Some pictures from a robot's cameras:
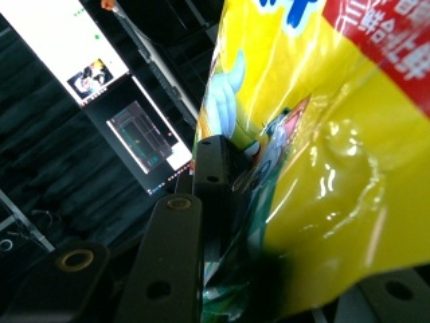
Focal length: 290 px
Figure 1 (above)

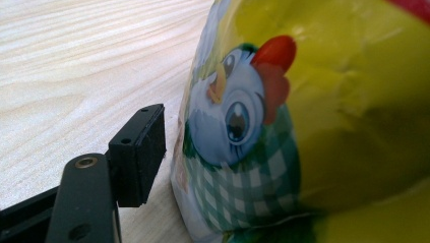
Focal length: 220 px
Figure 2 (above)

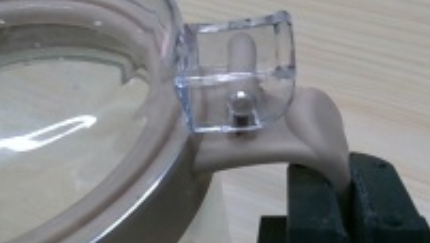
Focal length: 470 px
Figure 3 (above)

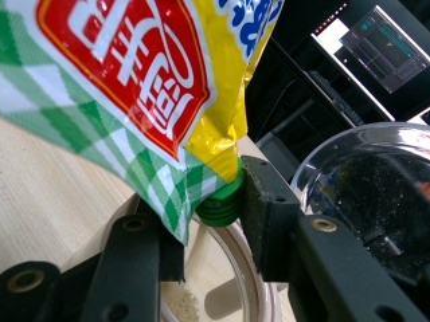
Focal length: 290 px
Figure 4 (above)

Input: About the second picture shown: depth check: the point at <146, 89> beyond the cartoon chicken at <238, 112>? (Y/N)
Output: Y.
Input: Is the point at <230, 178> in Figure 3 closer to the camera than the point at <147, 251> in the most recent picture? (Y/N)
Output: N.
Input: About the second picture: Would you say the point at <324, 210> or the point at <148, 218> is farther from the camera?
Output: The point at <148, 218>.
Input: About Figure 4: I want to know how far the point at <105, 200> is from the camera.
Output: About 22 cm.
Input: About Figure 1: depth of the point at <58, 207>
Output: About 234 cm.
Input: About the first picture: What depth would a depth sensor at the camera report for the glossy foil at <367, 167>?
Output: About 5 cm.
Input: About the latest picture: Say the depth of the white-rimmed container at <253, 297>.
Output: About 11 cm.
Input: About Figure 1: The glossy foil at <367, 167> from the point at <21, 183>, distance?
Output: About 269 cm.
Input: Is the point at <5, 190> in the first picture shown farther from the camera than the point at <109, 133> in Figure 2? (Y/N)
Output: Y.
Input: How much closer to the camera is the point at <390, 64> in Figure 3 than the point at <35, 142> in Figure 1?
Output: 202 cm.
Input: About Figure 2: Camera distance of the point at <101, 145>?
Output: About 12 cm.
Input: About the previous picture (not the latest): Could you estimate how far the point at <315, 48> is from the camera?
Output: About 24 cm.
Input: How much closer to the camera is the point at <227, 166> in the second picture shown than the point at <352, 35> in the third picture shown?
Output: 18 cm.
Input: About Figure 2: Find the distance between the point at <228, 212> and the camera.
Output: About 7 cm.
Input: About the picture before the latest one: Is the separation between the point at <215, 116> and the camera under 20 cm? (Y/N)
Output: Y.
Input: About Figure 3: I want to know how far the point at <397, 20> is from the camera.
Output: About 25 cm.
